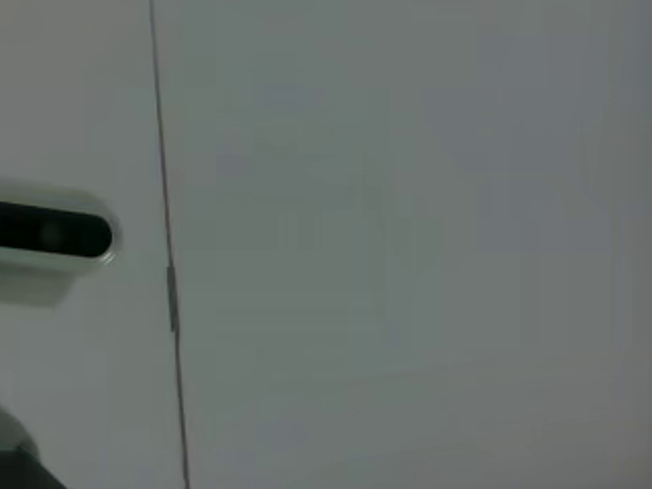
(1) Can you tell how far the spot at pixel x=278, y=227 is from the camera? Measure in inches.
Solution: Approximately 31.5 in
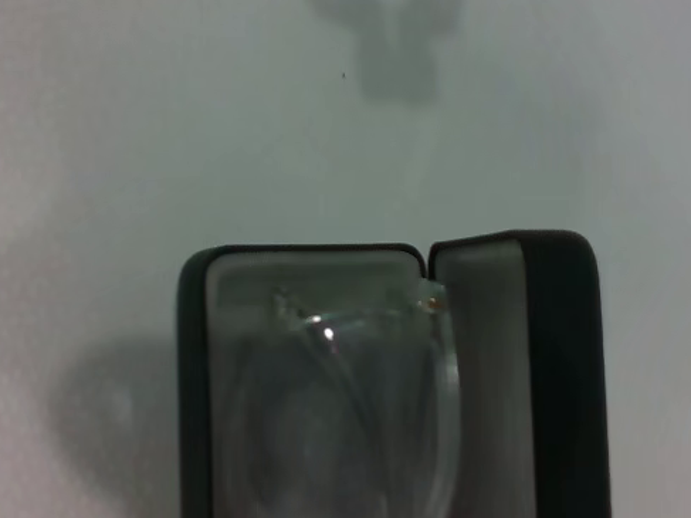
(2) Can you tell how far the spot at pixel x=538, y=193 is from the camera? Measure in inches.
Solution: Approximately 12.8 in
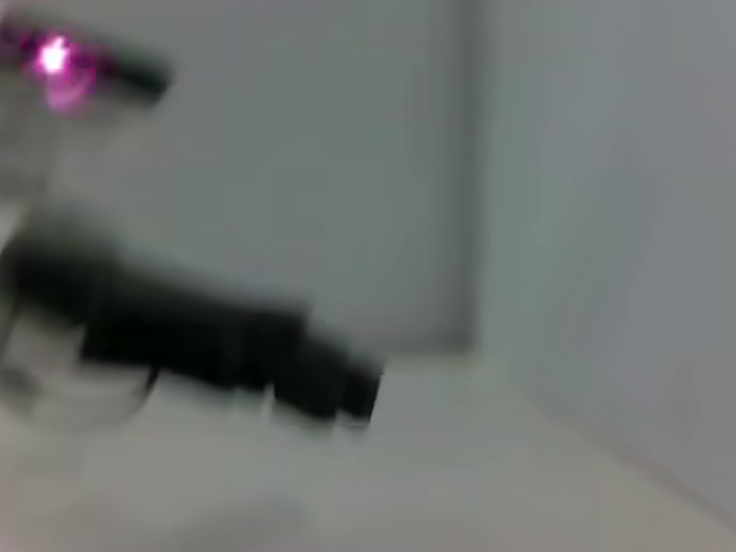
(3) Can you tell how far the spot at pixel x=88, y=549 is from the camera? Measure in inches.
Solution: Approximately 20.4 in
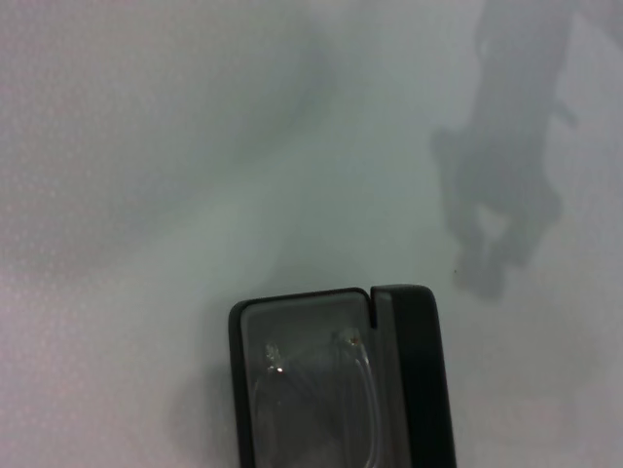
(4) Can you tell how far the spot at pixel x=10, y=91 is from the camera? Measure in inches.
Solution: Approximately 9.2 in
